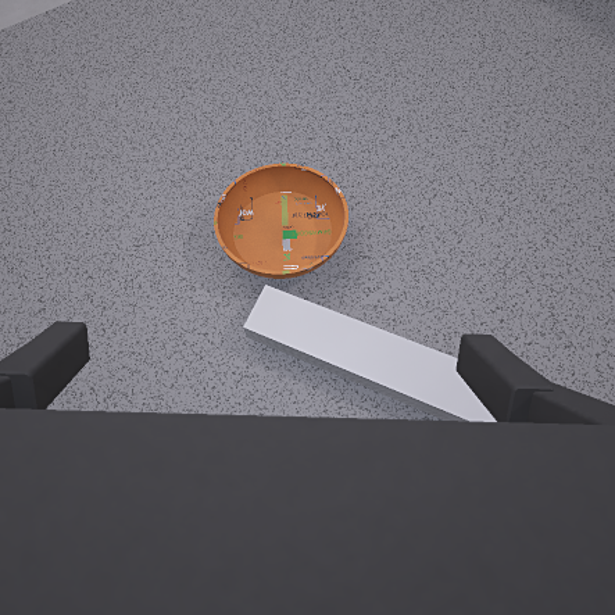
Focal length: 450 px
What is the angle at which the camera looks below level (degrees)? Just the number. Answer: 66
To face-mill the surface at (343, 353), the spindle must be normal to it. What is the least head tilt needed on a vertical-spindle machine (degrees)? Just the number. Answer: 0
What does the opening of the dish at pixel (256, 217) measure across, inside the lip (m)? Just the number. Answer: 0.079
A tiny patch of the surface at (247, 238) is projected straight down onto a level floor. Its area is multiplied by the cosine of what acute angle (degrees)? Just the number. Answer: 0
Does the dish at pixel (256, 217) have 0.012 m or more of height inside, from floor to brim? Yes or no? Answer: Yes.
